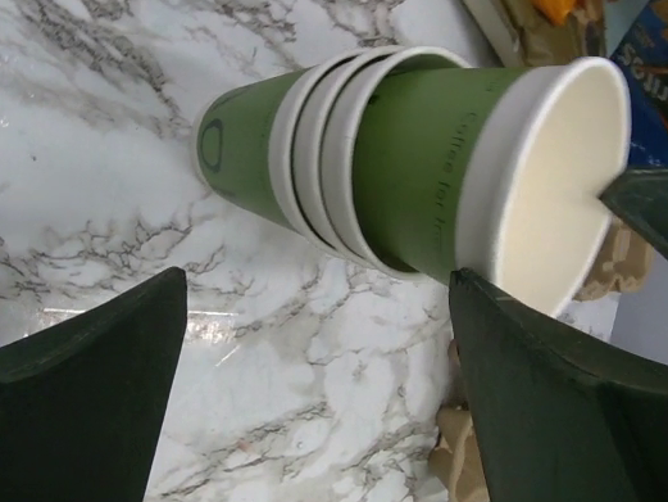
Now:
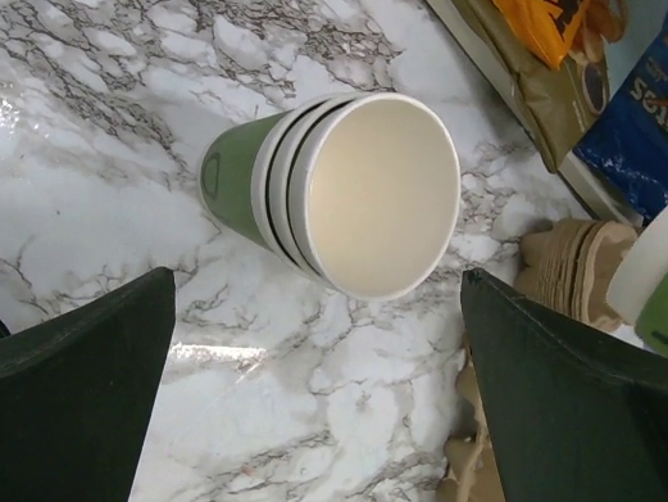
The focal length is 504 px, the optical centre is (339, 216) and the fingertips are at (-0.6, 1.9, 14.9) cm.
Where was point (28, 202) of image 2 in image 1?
out of view
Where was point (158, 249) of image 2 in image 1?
[148, 205]
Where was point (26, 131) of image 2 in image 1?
out of view
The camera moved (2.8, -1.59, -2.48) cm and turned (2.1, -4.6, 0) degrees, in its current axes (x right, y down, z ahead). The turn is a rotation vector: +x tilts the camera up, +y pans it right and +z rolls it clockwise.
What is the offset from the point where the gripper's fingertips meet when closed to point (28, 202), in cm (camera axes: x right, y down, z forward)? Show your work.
Match in image 1: out of view, so can't triangulate
Depth ≈ 25.4 cm
Right of the camera = (x - centre x) · depth / focal length = (28 - 339) · 25.4 / 504 = -15.7 cm
Down from the camera = (y - centre y) · depth / focal length = (202 - 216) · 25.4 / 504 = -0.7 cm
Offset = (right, down, depth) - fingertips = (-15.7, -0.7, 25.4) - (-0.6, 1.9, 14.9) = (-15.1, -2.6, 10.5) cm
Between the fingers? no
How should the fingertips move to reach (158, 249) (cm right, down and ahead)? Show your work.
Match in image 1: (148, 205)
Lens distortion: small
With the camera's turn undone = (148, 205) rotated by (-2.1, 4.6, 0) degrees = (193, 224)
Parallax in x = 193 - 158 = 35 px
Pixels from centre = 193 - 339 = -146 px
Depth = (focal length · move right - pixels from centre · move ahead) / parallax = (504 · 2.8 - (-146) · (-2.48)) / 35 = (1411.2 - 362.08) / 35 = 1049.12 / 35 = 30.0 cm
Right of the camera = (x - centre x) · depth / focal length = (158 - 339) · 30.0 / 504 = -10.8 cm
Down from the camera = (y - centre y) · depth / focal length = (249 - 216) · 30.0 / 504 = 2.0 cm
Offset = (right, down, depth) - fingertips = (-10.8, 2.0, 30.0) - (-0.6, 1.9, 14.9) = (-10.2, 0.1, 15.1) cm
Between the fingers? no
